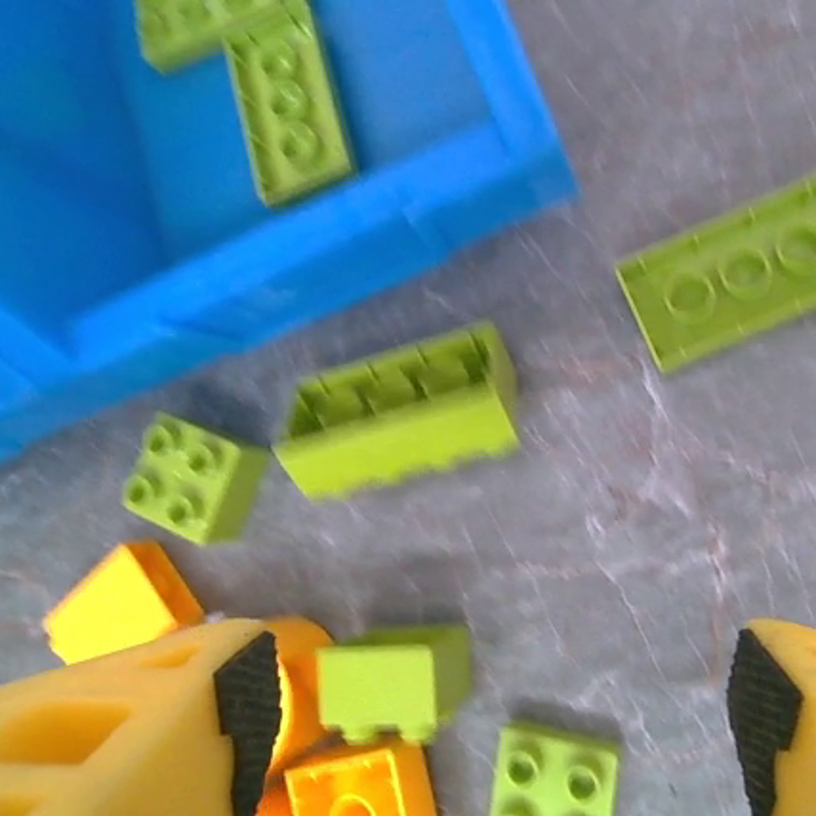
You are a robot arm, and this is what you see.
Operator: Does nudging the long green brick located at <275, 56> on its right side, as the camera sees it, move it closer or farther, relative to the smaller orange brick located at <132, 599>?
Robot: closer
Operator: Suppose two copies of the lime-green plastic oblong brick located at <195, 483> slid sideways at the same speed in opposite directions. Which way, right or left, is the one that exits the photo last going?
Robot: right
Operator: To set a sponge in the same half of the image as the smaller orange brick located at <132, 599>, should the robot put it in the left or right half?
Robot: left
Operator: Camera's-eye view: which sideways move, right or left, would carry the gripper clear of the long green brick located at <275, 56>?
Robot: right
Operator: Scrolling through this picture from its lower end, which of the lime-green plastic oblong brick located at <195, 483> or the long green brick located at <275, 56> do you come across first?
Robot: the lime-green plastic oblong brick
